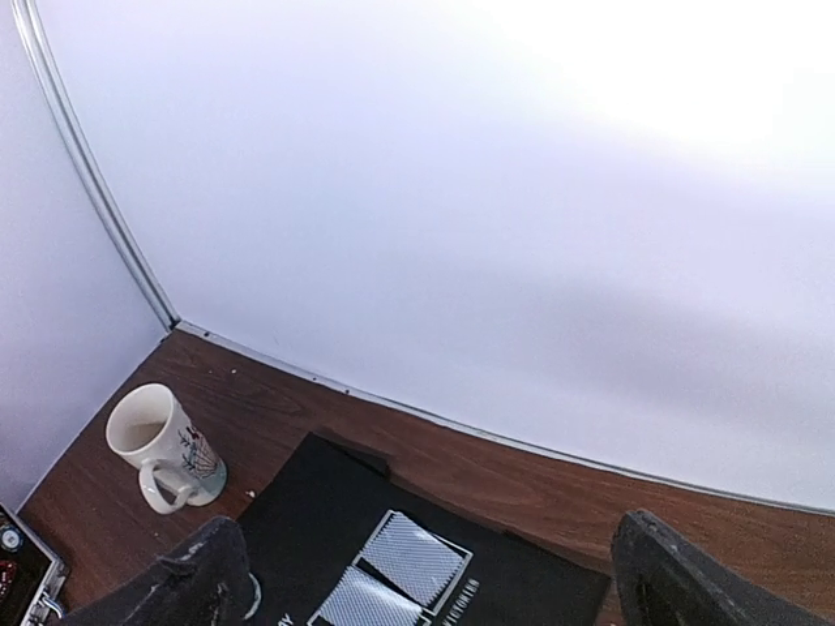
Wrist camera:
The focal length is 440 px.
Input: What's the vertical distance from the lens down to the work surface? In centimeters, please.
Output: 43.6cm
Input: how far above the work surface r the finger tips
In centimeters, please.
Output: 33.4cm
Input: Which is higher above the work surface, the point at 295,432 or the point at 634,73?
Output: the point at 634,73
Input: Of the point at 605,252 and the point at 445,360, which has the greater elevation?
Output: the point at 605,252
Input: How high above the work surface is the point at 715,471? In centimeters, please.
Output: 3.6cm
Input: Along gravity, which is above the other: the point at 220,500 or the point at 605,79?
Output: the point at 605,79
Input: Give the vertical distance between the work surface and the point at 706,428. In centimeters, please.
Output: 9.9cm
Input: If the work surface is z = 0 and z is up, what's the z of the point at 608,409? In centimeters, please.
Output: 9.4cm
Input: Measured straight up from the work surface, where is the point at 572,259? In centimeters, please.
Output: 24.7cm
